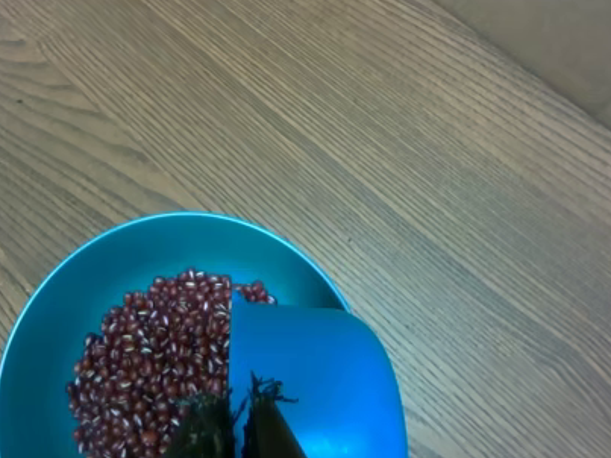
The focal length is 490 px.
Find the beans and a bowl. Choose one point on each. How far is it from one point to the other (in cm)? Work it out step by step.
Beans: at (150, 354), depth ≈ 26.4 cm
Bowl: at (53, 317), depth ≈ 24.3 cm
Gap in the image plane ≈ 5.0 cm
Depth gap = 26.4 - 24.3 = 2.1 cm
Total distance = sqrt(gap in the image plane^2 + depth gap^2) = sqrt(5.0^2 + 2.1^2) = 5.4 cm
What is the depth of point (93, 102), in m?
0.371
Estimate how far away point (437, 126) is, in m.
0.361
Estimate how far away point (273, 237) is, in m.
0.232
